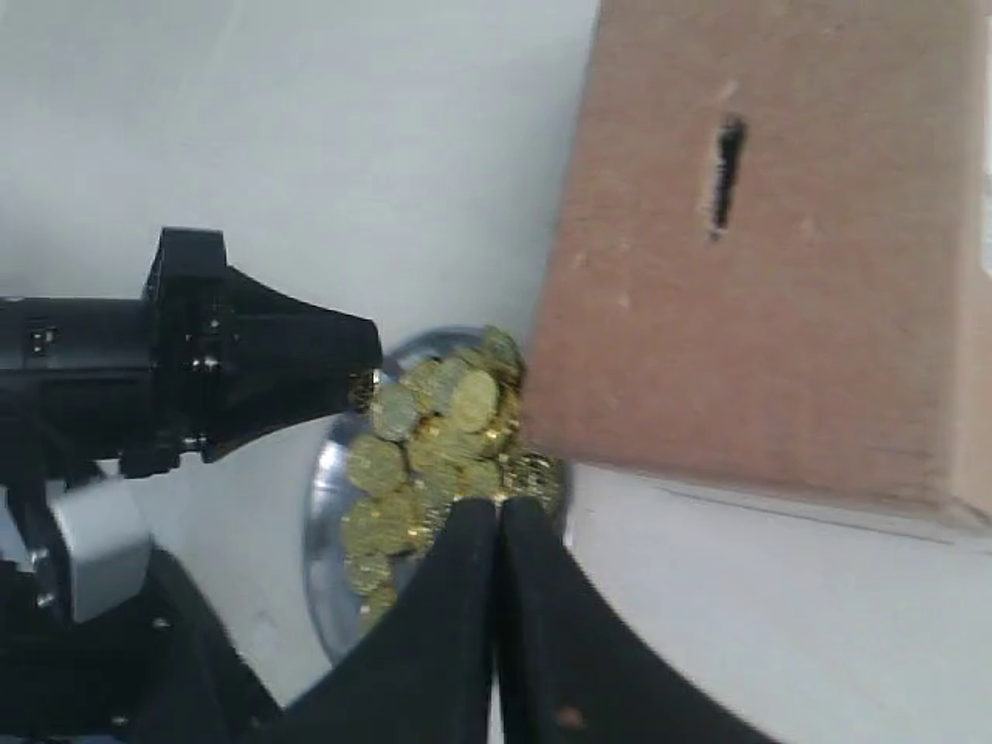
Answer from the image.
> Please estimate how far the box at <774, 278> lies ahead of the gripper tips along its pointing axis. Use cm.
Approx. 11.6cm.
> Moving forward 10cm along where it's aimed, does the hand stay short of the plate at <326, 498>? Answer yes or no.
Yes.
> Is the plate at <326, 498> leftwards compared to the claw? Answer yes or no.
Yes.
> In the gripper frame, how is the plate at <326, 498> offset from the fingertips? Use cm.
10.0cm left, then 18.4cm down, then 31.2cm forward.
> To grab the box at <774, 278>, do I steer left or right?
Right.
